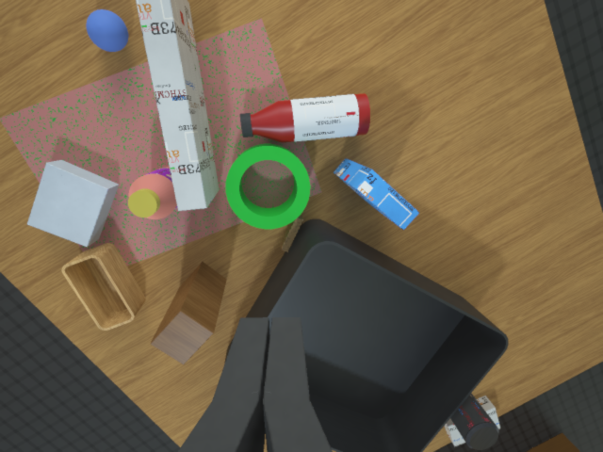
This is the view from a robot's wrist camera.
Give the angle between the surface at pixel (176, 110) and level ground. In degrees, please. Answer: 0
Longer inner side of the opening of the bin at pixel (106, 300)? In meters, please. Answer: 0.102
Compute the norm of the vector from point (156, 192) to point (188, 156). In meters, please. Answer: 0.059
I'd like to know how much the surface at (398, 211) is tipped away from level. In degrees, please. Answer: 0
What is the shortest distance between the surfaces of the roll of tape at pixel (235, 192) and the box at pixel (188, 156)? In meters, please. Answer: 0.015
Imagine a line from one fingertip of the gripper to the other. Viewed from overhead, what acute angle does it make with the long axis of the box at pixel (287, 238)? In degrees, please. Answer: 64
